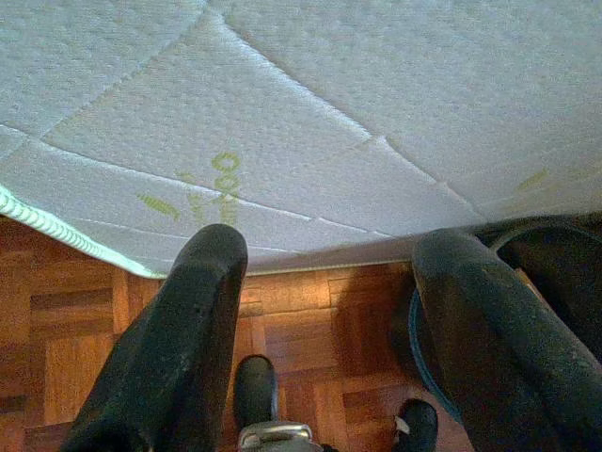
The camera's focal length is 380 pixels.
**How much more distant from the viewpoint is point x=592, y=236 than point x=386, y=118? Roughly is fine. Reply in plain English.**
Point x=592, y=236 sits 312 mm further back.

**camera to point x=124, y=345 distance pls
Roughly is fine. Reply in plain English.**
Its depth is about 61 mm.

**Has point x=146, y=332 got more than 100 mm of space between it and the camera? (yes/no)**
no

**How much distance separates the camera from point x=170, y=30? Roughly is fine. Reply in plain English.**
Point x=170, y=30 sits about 107 mm away.

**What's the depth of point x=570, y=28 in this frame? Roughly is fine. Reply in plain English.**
I'd say 124 mm.

